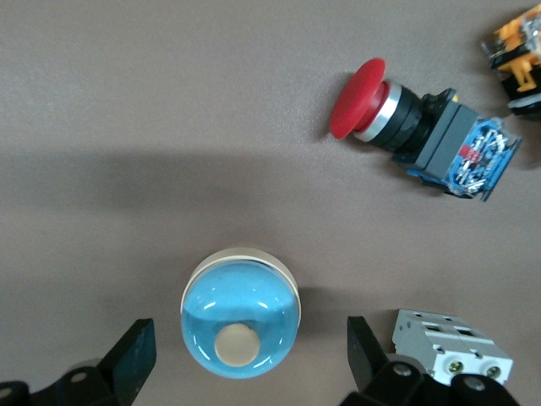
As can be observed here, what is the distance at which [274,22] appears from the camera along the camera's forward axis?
0.522ft

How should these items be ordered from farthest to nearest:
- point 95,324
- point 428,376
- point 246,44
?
point 95,324
point 246,44
point 428,376

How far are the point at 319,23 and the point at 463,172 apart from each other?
98mm

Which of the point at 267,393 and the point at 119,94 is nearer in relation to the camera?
the point at 119,94

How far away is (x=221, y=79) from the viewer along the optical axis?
163mm

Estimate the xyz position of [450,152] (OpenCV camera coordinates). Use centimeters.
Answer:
(7.8, -2.3, 14.3)

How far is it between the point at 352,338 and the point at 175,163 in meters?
0.12

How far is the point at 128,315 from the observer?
185 mm

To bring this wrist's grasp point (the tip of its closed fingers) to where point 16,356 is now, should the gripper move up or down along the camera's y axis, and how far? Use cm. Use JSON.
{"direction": "down", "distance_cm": 2.8}

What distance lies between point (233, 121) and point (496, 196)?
0.485 feet

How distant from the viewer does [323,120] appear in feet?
0.55

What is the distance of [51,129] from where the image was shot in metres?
0.17

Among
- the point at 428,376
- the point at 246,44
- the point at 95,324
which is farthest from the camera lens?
the point at 95,324

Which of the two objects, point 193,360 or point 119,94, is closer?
point 119,94

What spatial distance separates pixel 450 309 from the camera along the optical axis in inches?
7.42

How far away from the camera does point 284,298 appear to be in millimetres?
155

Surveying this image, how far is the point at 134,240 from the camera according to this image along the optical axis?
0.582ft

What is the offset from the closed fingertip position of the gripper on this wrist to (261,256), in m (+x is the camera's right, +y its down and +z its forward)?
(0.005, -0.032, 0.009)

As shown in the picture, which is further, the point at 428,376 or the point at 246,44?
the point at 246,44

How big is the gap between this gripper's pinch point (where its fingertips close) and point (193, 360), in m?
0.06

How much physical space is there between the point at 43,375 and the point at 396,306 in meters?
0.21

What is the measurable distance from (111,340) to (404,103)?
0.20 m

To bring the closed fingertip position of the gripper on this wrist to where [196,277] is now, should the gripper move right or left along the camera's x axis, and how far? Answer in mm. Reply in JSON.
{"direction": "left", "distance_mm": 28}

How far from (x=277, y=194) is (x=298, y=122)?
0.04 m

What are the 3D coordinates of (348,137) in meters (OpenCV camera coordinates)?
(0.040, -0.035, 0.170)

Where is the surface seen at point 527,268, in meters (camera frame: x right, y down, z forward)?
(0.146, 0.037, 0.185)

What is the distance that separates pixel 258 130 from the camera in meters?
0.17
